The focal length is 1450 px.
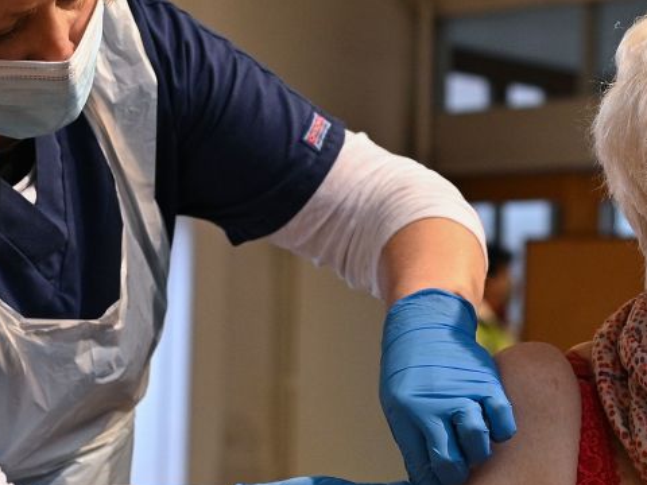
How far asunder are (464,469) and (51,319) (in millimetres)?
460

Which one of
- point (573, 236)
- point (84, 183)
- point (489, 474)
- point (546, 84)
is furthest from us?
point (546, 84)

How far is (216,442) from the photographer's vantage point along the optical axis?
5902mm

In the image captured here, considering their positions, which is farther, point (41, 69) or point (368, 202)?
point (368, 202)

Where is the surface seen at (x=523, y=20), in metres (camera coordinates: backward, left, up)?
(-5.87, -0.81, 0.90)

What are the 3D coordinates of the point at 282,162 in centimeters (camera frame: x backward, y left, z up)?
(-158, 4, 9)

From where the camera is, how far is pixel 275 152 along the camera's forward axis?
5.17ft

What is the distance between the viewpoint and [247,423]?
5952 millimetres

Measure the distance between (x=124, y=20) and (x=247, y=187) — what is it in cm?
23

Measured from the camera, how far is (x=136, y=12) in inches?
61.3

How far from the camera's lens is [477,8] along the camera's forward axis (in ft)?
17.8

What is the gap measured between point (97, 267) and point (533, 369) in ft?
1.54

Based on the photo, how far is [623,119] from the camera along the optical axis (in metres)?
1.37

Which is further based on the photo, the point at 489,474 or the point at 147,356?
the point at 147,356

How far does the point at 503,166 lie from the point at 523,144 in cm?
12

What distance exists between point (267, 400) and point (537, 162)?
4.82ft

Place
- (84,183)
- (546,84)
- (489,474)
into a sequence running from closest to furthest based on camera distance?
(489,474) < (84,183) < (546,84)

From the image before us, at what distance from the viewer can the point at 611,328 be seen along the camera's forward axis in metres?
1.41

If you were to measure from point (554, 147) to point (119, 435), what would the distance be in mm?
4343

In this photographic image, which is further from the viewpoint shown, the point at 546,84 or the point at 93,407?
the point at 546,84

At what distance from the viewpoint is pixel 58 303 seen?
1478 millimetres

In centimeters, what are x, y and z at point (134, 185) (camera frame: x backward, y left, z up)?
(-154, 20, 6)

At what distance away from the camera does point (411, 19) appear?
18.3ft
